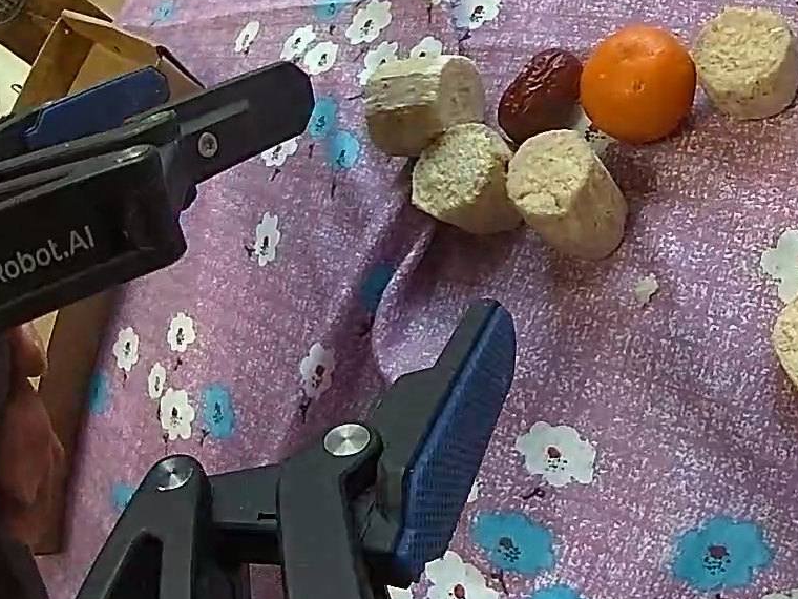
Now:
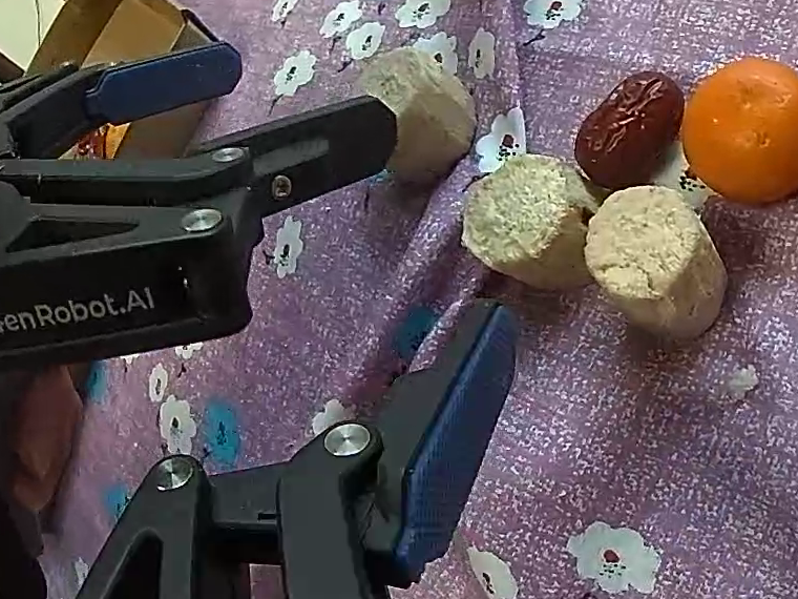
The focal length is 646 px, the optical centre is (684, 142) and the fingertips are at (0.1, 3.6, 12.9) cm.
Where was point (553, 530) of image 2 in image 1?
[503, 431]
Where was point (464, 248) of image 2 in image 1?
[415, 207]
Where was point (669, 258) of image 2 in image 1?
[570, 181]
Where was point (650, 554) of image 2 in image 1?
[586, 447]
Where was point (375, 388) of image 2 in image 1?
[347, 337]
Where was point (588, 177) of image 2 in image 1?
[509, 137]
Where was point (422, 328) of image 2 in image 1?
[384, 281]
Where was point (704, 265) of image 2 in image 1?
[599, 186]
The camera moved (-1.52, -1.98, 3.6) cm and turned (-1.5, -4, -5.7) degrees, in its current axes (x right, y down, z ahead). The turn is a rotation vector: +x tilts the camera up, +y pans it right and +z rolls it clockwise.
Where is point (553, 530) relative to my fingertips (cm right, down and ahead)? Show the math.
Same point in image 1: (503, 431)
Lens distortion: too large to triangulate
Depth by eye ≈ 12.8 cm
Right of the camera ≈ -3.0 cm
Down from the camera ≈ 9.0 cm
From the fingertips = (right, down, depth) − fingertips = (-3.0, 9.0, 12.8) − (0.1, 3.6, 12.9) = (-3.1, 5.4, -0.1) cm
Between the fingers? no
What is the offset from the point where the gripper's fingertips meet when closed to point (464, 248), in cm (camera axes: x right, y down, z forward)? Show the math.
Same point in image 1: (415, 207)
Lens distortion: significant, but it mostly cancels in the depth
Corrected for the turn = (415, 207) rotated by (1.5, 4, 5.7) degrees = (463, 164)
Shift in y = 164 − 248 = -84 px
Pixels from centre = 164 − 142 = 22 px
Depth = (focal length × move down − pixels from centre × move ahead) / shift = (646 × (-1.98) − 22 × 3.6) / (-84) = (-1279.08 − 79.2) / (-84) = -1358.28 / (-84) = 16.2 cm
Right of the camera ≈ -5.8 cm
Down from the camera ≈ 2.8 cm
From the fingertips = (right, down, depth) − fingertips = (-5.8, 2.8, 16.2) − (0.1, 3.6, 12.9) = (-5.9, -0.8, 3.3) cm
Between the fingers? no
